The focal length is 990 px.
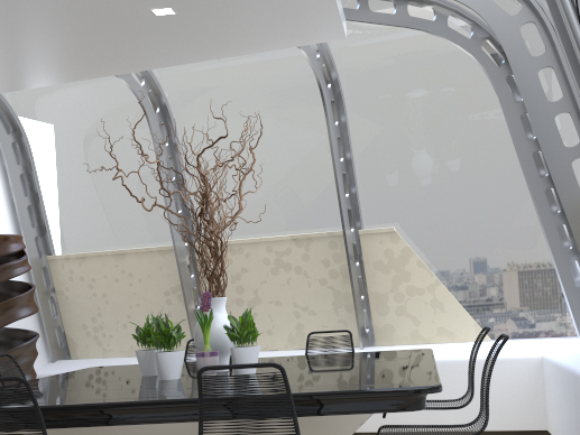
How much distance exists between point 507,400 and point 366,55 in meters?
2.91

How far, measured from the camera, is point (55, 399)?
449 cm

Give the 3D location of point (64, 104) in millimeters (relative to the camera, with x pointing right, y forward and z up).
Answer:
(-1988, 8931, 987)

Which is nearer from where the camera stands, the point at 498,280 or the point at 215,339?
the point at 215,339

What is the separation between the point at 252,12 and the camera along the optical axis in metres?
6.13

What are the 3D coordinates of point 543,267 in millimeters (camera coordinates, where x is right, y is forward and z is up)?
(2033, 7929, -400)

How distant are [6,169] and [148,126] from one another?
1.59 m

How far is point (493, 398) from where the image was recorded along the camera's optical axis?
25.0ft

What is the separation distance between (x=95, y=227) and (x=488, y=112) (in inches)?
148

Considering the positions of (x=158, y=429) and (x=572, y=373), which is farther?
(x=572, y=373)

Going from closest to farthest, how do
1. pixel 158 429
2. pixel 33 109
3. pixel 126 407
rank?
pixel 126 407, pixel 158 429, pixel 33 109

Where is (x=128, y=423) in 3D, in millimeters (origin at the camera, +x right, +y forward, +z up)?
(-693, 4225, -882)

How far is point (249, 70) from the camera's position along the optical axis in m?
8.24

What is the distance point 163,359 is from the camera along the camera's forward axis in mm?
5347

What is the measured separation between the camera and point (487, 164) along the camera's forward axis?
7.91 metres

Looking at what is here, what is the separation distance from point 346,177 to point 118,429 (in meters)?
4.13

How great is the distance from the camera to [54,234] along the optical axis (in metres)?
9.42

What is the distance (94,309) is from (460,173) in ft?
12.1

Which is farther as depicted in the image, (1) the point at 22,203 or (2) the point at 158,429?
(1) the point at 22,203

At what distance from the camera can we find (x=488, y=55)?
7.65 metres

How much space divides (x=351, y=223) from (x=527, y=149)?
1.59m

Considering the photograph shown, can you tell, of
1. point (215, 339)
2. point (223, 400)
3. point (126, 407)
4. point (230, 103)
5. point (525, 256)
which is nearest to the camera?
point (223, 400)

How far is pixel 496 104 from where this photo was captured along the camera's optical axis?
25.5 feet
